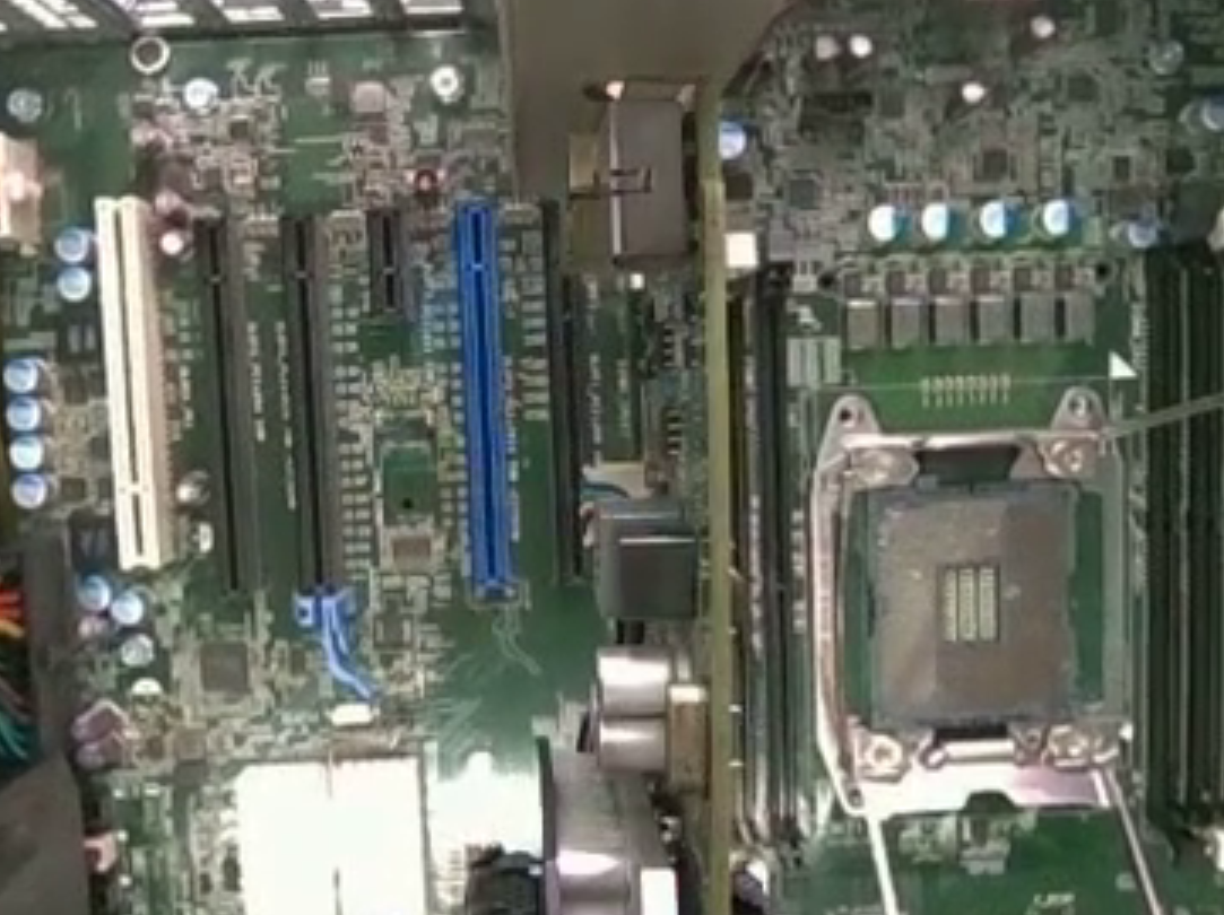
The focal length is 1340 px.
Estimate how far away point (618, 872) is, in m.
0.122
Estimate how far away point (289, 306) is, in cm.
31.6
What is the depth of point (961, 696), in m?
0.325
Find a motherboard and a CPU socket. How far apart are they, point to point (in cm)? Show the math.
Motherboard: at (337, 415), depth ≈ 32.0 cm
CPU socket: at (964, 547), depth ≈ 32.2 cm
Offset in the image plane ≈ 15.4 cm
Depth offset = 32.2 − 32.0 = 0.2 cm
Distance = √(offset in the image plane² + depth offset²) = √(15.4² + 0.2²) = 15.4 cm
